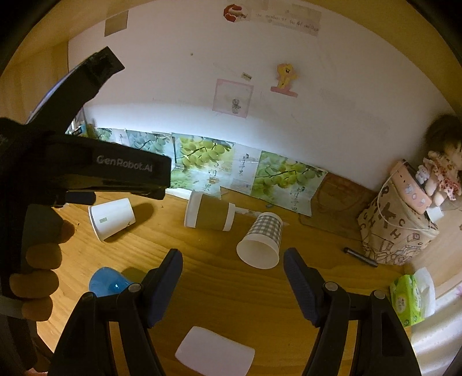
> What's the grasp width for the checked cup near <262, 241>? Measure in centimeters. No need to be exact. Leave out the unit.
6
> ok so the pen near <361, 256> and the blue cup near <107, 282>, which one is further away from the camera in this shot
pen
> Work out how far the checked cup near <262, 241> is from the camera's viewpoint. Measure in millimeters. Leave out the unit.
257
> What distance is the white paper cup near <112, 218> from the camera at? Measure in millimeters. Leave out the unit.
258
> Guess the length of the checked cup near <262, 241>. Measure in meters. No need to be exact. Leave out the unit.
0.10
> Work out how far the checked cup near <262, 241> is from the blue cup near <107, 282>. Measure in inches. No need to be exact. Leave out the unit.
9
